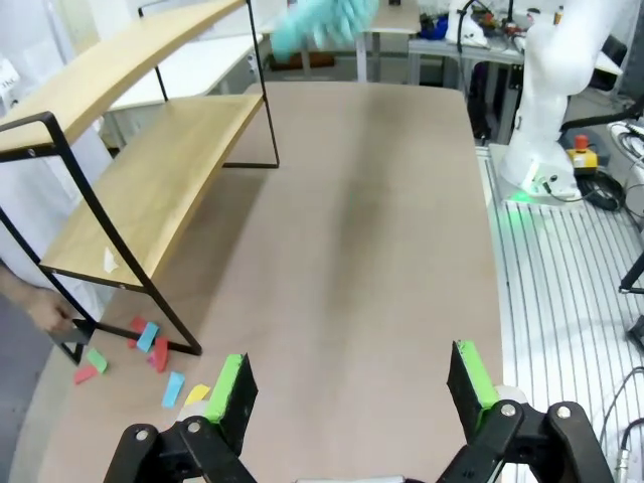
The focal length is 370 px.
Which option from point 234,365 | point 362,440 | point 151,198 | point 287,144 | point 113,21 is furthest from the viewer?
point 113,21

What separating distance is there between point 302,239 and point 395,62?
3.029m

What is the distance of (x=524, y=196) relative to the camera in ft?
2.607

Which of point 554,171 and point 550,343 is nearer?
point 550,343

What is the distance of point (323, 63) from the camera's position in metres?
3.019

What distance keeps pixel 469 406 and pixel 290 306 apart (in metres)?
0.412

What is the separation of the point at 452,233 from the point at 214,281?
0.380 metres

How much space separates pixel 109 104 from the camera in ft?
0.821

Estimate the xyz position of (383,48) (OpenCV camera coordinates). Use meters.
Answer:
(0.525, -1.812, 2.966)

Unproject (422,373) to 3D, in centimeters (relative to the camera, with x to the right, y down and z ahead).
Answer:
(11.8, 15.5, 42.3)

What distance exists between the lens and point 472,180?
0.645 metres

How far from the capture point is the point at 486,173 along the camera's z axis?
87.4cm

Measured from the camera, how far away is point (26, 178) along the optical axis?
47.9 cm

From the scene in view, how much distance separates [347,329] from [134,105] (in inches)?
41.22

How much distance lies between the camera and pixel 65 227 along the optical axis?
40.9 centimetres

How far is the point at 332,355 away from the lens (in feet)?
1.473

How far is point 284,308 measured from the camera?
1.639 feet

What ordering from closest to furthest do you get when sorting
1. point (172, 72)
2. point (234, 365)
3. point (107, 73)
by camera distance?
point (234, 365) → point (107, 73) → point (172, 72)

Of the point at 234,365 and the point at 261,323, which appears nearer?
the point at 234,365

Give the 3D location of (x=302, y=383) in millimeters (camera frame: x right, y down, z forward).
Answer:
(-29, 167, 427)

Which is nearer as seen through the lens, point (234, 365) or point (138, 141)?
point (234, 365)

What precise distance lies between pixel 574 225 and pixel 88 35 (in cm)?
295.2

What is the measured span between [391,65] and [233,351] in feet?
10.403
